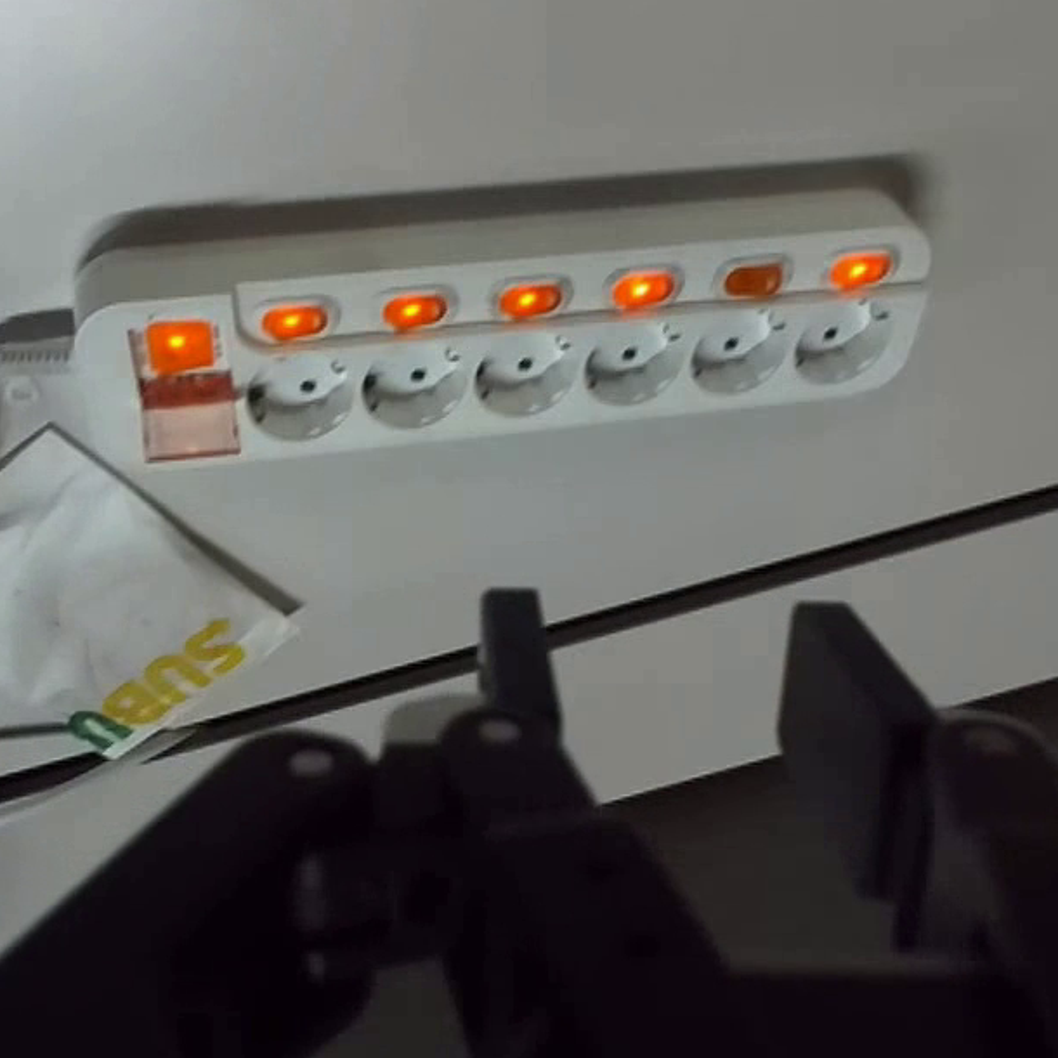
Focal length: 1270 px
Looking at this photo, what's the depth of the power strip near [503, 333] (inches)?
18.0 in
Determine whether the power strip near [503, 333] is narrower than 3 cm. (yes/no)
no
